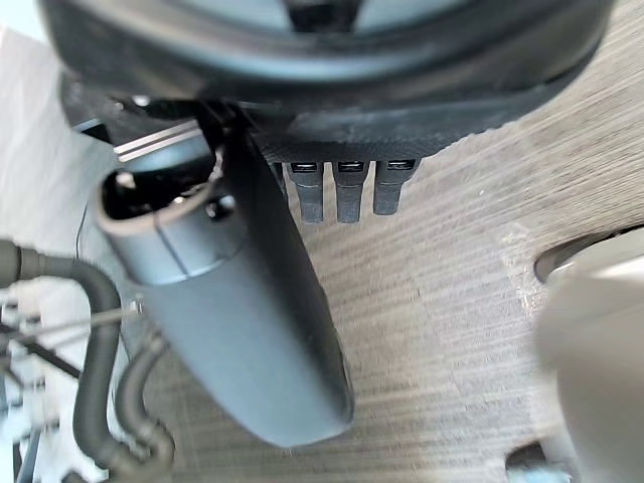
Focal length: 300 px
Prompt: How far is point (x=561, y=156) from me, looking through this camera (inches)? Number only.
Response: 20.3

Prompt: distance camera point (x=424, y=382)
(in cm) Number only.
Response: 61.8

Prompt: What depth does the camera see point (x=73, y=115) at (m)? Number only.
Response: 0.057

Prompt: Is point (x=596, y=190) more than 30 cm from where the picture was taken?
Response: Yep

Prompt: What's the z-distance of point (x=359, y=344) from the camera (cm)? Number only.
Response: 68.6

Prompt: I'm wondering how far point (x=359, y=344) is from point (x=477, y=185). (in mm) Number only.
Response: 412

